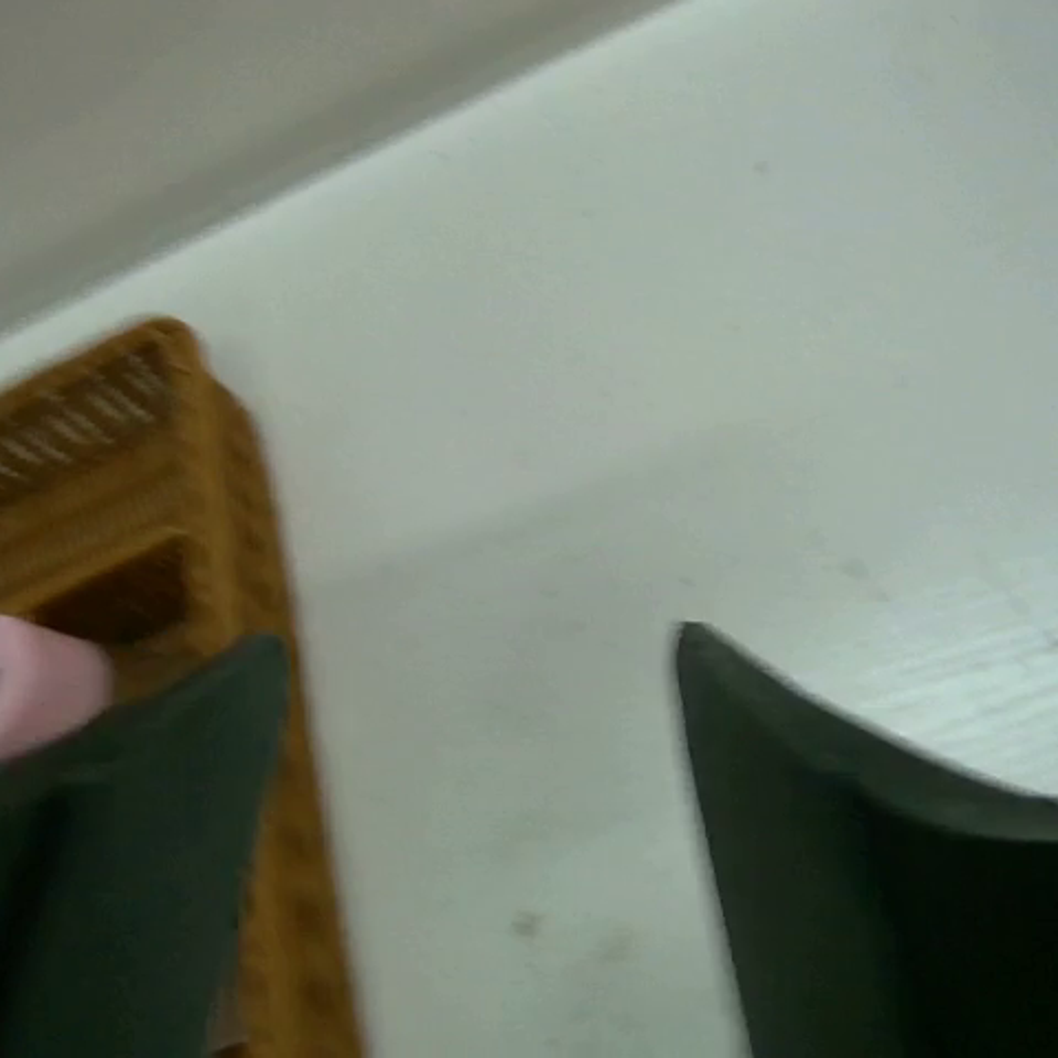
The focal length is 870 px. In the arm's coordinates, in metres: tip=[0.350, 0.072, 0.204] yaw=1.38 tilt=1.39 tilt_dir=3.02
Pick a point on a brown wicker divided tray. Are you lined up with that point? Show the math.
Brown wicker divided tray: at (93, 505)
Spot straight below the gripper: (684, 826)
Offset right in the image ≈ -0.284 m
Offset up in the image ≈ 0.178 m
Image right, in the arm's axes = (cos(yaw), sin(yaw)) = (cos(1.38), sin(1.38)) = (0.190, 0.982)
Image up, in the arm's axes = (-sin(yaw), cos(yaw)) = (-0.982, 0.190)
Move = offset right · image right + offset up · image up = -0.284 · (0.190, 0.982) + 0.178 · (-0.982, 0.190) = (-0.229, -0.245) m
New position = tip + move = (0.350, 0.072) + (-0.229, -0.245) = (0.121, -0.173) m
Distance to move = √((-0.229)² + (-0.245)²) = 0.335 m
Lined up (within 0.02 m)? 0.335 ≥ 0.02, so no
